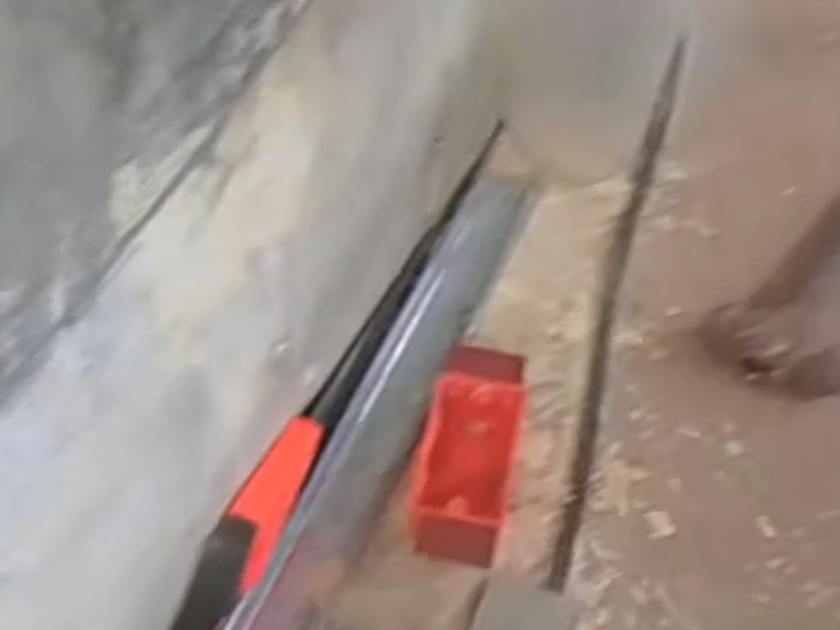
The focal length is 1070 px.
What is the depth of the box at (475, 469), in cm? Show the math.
Edge pixels: (484, 347), (448, 560)
Real size ≈ 13.6 cm
Size in the image = sqrt((484 - 448)^2 + (560 - 347)^2) = 216 px
Distance from the camera = focal length * real size / size in the image = 1070 * 13.6 / 216 = 67.4 cm
